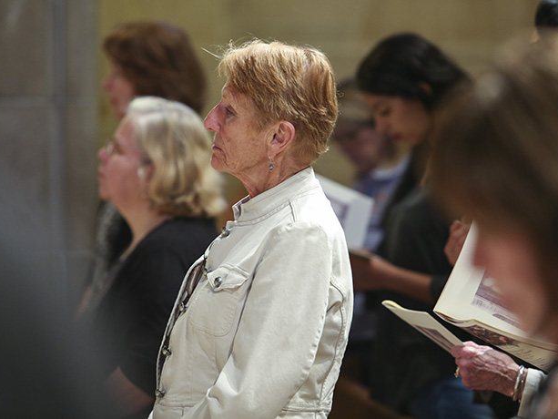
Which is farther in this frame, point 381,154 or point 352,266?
point 381,154

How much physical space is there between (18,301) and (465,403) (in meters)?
3.59

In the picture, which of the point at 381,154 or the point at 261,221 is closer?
the point at 261,221

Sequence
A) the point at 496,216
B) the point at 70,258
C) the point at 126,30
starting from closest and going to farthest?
the point at 496,216, the point at 126,30, the point at 70,258

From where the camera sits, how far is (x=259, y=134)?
135 inches

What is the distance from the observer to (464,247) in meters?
3.96

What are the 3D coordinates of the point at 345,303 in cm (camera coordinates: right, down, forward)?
(14, 21, 334)

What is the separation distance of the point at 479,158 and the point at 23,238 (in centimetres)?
61

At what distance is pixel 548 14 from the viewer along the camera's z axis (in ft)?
15.1

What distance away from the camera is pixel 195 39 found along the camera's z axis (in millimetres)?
9577

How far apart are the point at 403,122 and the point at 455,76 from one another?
0.97ft

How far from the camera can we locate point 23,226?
2089 millimetres

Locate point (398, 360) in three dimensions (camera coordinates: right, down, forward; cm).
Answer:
(45, 57, 584)

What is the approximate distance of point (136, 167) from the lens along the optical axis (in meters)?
5.95

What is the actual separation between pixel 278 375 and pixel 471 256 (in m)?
1.11

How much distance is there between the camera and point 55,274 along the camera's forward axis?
1998mm

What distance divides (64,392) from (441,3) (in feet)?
25.0

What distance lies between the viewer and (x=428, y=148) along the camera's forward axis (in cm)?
616

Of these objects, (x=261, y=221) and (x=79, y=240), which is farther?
(x=79, y=240)

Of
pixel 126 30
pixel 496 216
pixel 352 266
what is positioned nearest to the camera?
pixel 496 216

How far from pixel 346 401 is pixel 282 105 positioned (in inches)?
180

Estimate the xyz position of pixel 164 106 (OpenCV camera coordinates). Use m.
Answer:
(-0.46, -0.42, 6.19)

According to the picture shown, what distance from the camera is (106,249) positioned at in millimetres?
6729
